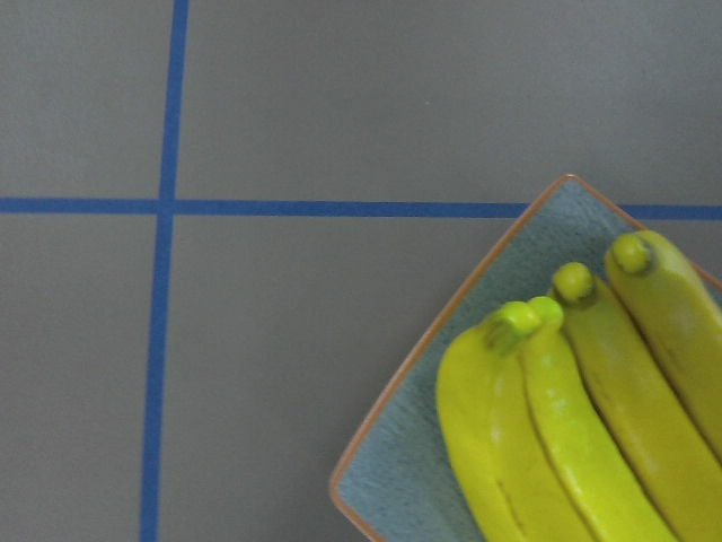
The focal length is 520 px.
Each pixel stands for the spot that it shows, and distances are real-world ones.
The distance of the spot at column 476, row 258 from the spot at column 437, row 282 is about 3 cm.
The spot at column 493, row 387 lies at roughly 23 cm from the camera.
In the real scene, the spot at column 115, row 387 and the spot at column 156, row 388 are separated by 2 cm, point to point.
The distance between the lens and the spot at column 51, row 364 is 31 cm.
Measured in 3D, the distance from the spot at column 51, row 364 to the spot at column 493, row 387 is 25 cm.
